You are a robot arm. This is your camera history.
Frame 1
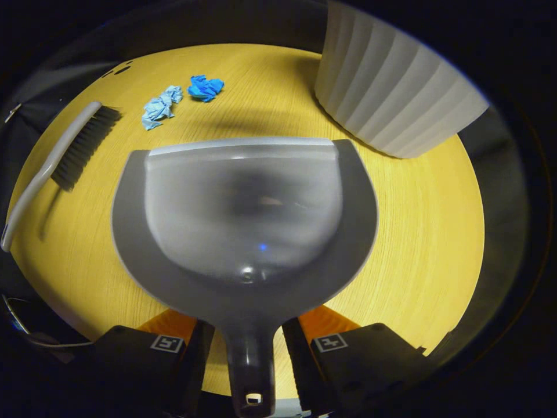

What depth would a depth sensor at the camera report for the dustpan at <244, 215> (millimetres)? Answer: About 154 mm from the camera.
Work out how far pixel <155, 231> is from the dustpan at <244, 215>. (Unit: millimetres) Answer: They're about 82 mm apart.
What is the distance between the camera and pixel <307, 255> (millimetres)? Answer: Maybe 151 mm.
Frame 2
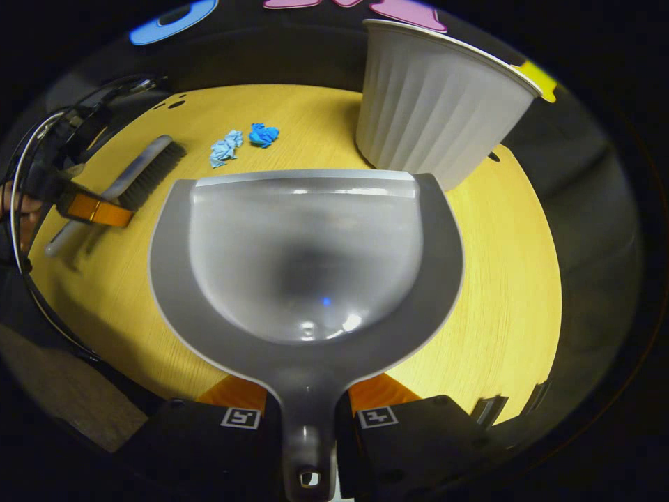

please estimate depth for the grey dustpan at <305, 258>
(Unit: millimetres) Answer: 162 mm or so.
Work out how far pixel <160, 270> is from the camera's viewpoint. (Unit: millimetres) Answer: The camera is 114 mm from pixel <160, 270>.
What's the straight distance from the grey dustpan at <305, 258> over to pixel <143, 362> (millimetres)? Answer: Roughly 221 mm.
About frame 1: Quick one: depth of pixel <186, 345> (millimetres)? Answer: Its depth is about 57 mm.
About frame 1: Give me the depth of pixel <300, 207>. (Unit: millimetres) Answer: About 163 mm from the camera.
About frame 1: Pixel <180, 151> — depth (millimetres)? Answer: Approximately 149 mm.
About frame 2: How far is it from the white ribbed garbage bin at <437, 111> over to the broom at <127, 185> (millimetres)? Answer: About 376 mm.
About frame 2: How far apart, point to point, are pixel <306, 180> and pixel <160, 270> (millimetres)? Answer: 133 mm
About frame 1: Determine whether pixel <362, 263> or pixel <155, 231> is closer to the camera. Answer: That would be pixel <362, 263>.
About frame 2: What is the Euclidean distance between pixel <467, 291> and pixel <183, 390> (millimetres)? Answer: 329 mm
